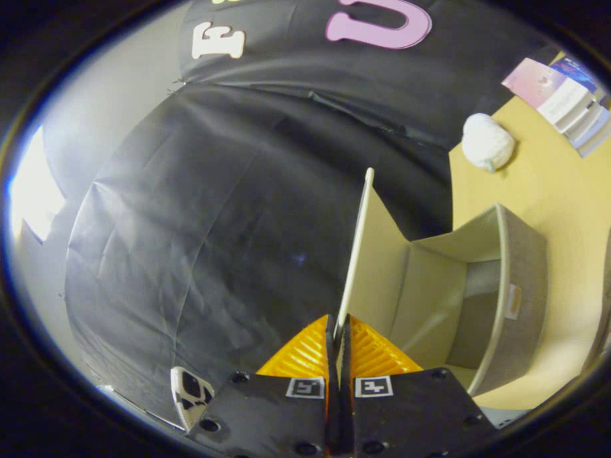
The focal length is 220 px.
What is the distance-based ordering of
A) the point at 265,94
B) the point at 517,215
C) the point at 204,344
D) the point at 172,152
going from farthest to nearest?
the point at 265,94 → the point at 172,152 → the point at 204,344 → the point at 517,215

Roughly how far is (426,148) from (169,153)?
0.959 m

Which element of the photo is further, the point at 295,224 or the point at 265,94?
the point at 265,94

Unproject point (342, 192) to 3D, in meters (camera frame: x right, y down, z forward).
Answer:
(0.105, -0.121, 0.619)

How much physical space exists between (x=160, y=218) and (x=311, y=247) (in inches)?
17.60

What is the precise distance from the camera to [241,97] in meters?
0.688

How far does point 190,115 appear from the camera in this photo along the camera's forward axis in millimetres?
643

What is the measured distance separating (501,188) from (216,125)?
870 mm

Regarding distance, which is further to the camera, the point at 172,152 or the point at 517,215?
the point at 172,152

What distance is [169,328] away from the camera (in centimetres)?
44.0

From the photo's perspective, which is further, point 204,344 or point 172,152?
point 172,152

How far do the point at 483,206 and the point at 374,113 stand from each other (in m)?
0.567

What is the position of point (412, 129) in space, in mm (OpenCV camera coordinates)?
(398, -456, 691)

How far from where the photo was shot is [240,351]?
0.446 meters

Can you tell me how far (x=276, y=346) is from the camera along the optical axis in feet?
1.507

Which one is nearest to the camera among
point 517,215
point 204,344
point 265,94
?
point 517,215

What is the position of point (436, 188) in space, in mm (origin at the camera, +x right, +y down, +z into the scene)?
(480, -178, 692)

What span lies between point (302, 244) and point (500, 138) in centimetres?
56.3

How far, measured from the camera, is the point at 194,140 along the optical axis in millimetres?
614

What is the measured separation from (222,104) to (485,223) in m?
0.920

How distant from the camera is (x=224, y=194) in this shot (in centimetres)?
56.7

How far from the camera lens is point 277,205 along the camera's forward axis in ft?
1.896

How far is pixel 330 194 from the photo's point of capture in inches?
24.06
